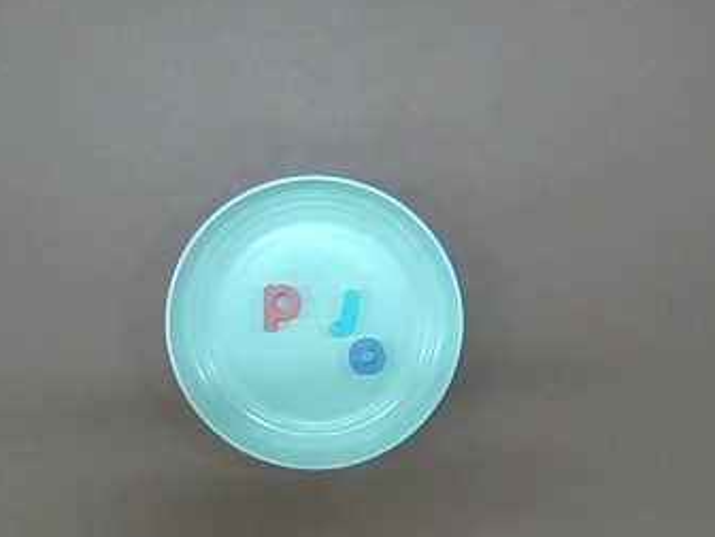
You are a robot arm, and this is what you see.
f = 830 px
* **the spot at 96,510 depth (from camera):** 571 millimeters
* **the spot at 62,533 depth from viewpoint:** 571 millimeters
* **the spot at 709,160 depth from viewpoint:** 580 millimeters
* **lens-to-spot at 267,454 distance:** 553 millimeters
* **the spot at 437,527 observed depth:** 587 millimeters
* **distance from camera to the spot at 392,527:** 585 millimeters
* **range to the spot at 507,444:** 586 millimeters
